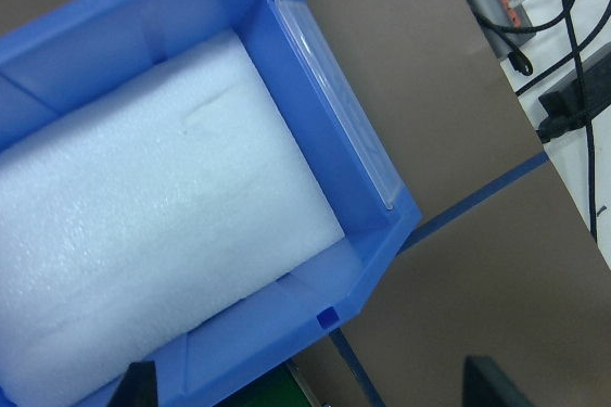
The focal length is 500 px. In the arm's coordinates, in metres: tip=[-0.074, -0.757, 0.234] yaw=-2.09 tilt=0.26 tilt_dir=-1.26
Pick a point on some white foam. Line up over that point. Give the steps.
White foam: pixel (168, 199)
Spot straight below the gripper: (238, 293)
Offset right in the image ≈ -0.048 m
Offset up in the image ≈ 0.068 m
Image right, in the arm's axes = (cos(yaw), sin(yaw)) = (cos(-2.09), sin(-2.09)) = (-0.496, -0.868)
Image up, in the arm's axes = (-sin(yaw), cos(yaw)) = (0.868, -0.496)
Move = offset right * image right + offset up * image up = -0.048 * (-0.496, -0.868) + 0.068 * (0.868, -0.496) = (0.083, 0.008) m
Target = tip + move = (-0.074, -0.757) + (0.083, 0.008) = (0.009, -0.749) m
Length of the move = sqrt(0.083^2 + 0.008^2) = 0.083 m
Lined up already (within 0.02 m)? 0.083 >= 0.02, so no
